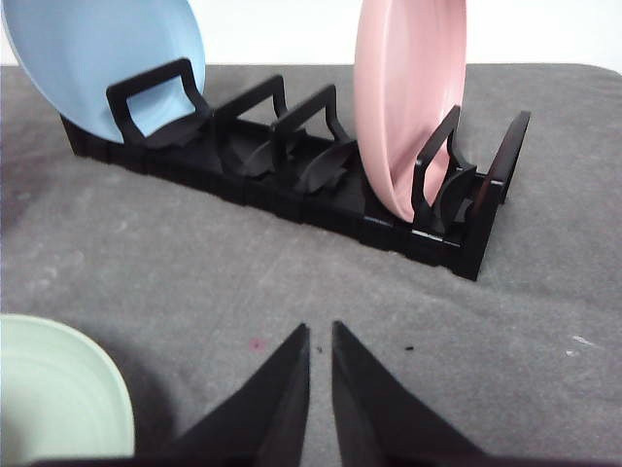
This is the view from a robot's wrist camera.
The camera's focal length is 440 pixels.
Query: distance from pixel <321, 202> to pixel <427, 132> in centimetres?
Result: 12.0 centimeters
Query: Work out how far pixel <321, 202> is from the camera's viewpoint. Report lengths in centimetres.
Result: 34.0 centimeters
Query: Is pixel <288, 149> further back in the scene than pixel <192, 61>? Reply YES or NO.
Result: NO
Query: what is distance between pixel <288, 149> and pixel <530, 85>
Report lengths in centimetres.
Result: 39.0 centimeters
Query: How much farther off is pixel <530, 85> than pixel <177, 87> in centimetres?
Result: 14.2 centimeters
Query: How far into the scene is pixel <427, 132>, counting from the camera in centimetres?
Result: 38.4 centimeters
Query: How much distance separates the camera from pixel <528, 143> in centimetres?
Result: 46.5 centimeters
